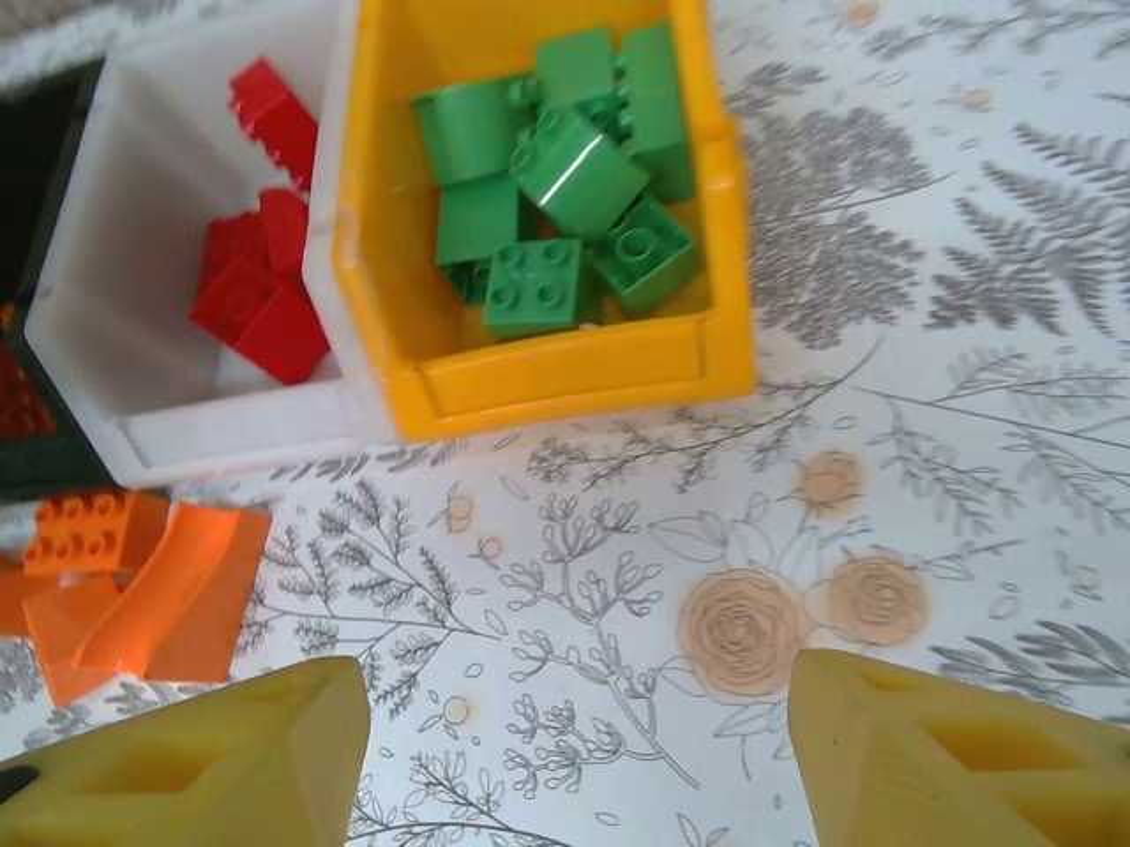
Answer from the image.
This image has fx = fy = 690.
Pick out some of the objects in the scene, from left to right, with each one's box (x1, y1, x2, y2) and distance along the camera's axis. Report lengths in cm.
1. orange toy block: [0, 556, 58, 637]; 27.6 cm
2. black plastic bin: [0, 62, 111, 503]; 26.2 cm
3. orange toy block: [23, 491, 170, 575]; 27.1 cm
4. orange toy block: [23, 575, 120, 708]; 25.8 cm
5. white plastic bin: [26, 0, 397, 487]; 29.6 cm
6. orange toy block: [78, 505, 270, 683]; 23.6 cm
7. red toy block: [191, 256, 328, 385]; 27.0 cm
8. red toy block: [198, 212, 267, 296]; 30.2 cm
9. red toy block: [230, 58, 318, 192]; 26.9 cm
10. red toy block: [260, 189, 309, 279]; 28.3 cm
11. yellow plastic bin: [334, 0, 756, 439]; 22.4 cm
12. green toy block: [413, 76, 535, 185]; 24.8 cm
13. green toy block: [434, 173, 535, 266]; 25.6 cm
14. green toy block: [443, 258, 493, 305]; 27.1 cm
15. green toy block: [484, 240, 600, 341]; 22.7 cm
16. green toy block: [510, 109, 650, 240]; 23.9 cm
17. green toy block: [537, 26, 616, 115]; 27.1 cm
18. green toy block: [588, 194, 701, 314]; 24.5 cm
19. green toy block: [618, 25, 696, 203]; 25.3 cm

